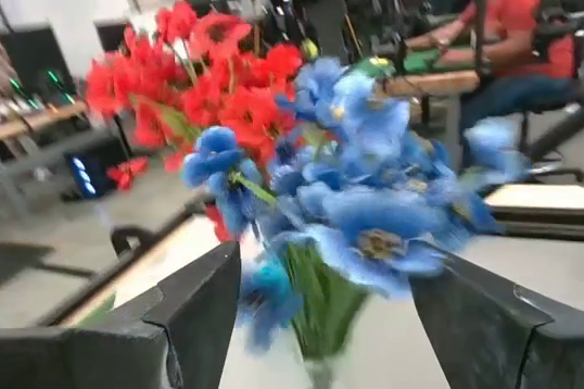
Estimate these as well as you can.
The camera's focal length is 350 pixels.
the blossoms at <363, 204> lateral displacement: 0.5 inches to the right
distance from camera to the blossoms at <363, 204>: 4.2 inches
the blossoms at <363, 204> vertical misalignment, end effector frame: 0.7 inches up
